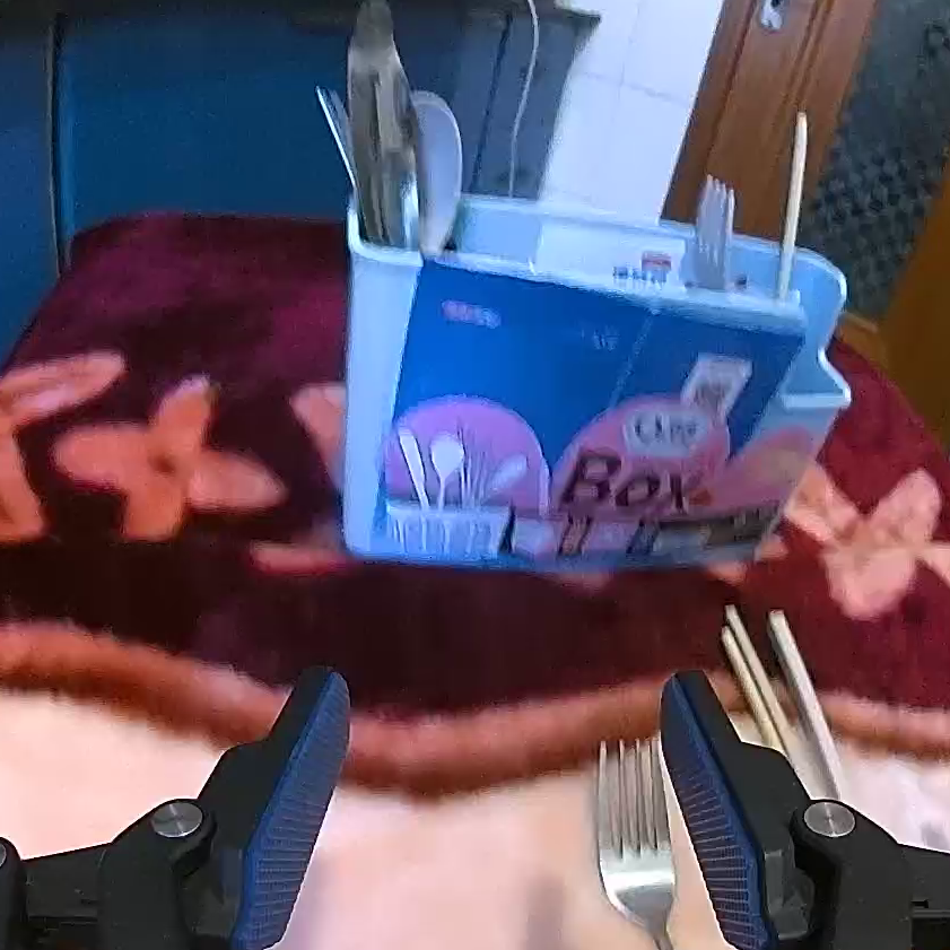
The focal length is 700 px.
<question>Let's figure out how wide the light-blue utensil box is.
[1] 5.2 inches
[2] 3.5 inches</question>
<answer>1</answer>
